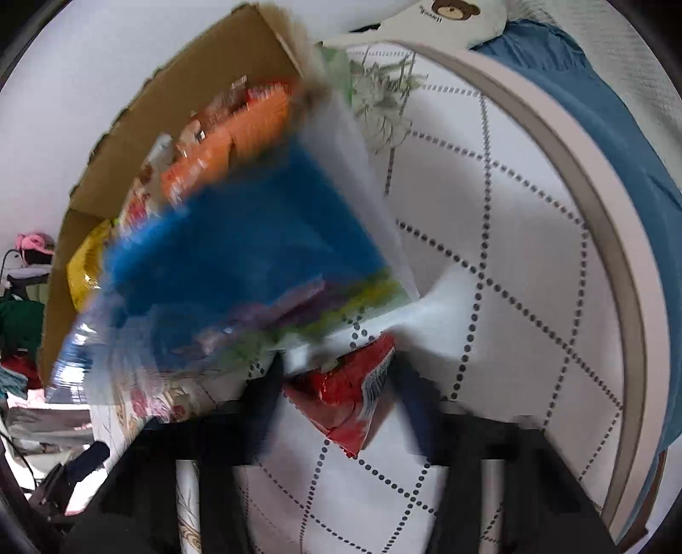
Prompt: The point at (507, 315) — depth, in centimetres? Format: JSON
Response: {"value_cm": 11}

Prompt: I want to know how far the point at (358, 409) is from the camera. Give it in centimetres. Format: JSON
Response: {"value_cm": 12}

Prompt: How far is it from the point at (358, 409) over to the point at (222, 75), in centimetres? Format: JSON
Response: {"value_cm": 30}

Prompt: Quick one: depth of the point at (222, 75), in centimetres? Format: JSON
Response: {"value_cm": 18}

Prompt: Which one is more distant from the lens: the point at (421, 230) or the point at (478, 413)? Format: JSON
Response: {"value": "point at (421, 230)"}

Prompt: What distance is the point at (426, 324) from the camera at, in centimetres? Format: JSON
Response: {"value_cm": 13}

